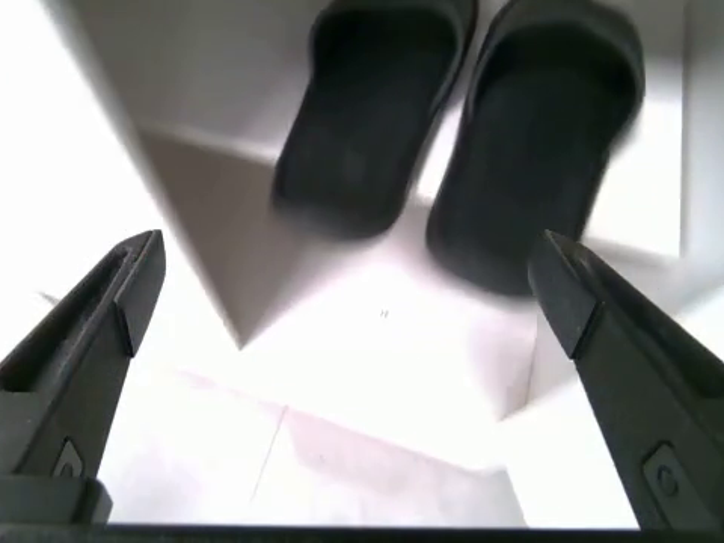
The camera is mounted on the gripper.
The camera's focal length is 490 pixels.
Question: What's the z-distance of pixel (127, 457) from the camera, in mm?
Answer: About 586 millimetres.

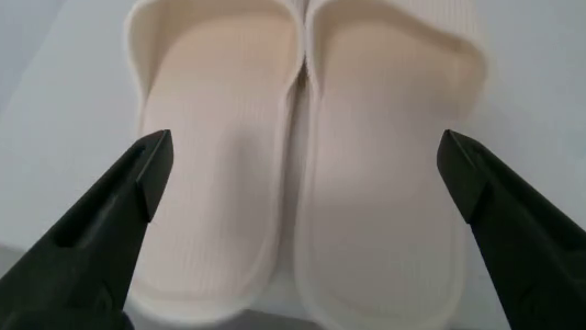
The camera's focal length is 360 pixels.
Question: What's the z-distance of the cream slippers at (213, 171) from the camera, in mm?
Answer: About 183 millimetres.

